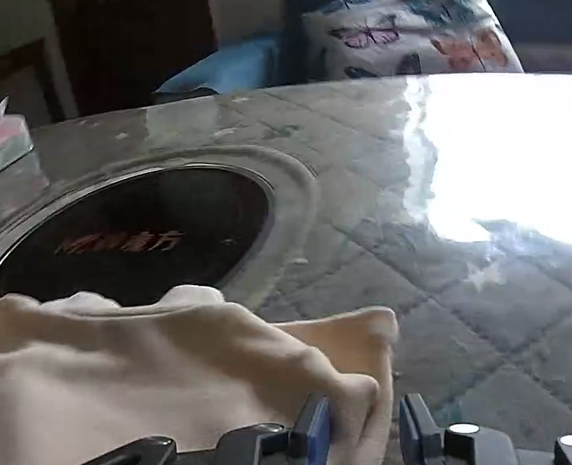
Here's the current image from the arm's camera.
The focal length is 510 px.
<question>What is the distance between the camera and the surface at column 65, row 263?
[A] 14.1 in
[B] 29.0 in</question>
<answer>A</answer>
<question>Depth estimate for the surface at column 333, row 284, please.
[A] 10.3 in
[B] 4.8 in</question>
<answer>A</answer>
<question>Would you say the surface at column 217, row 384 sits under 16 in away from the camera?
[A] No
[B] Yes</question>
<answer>B</answer>
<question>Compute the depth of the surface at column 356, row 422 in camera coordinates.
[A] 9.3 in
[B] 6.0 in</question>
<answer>B</answer>
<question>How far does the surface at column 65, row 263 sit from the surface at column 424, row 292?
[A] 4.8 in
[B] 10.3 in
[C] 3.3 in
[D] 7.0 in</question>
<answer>B</answer>
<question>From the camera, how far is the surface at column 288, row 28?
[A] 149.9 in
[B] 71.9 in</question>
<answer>B</answer>
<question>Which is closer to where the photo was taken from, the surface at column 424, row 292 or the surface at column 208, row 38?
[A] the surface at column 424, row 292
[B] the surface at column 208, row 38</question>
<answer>A</answer>
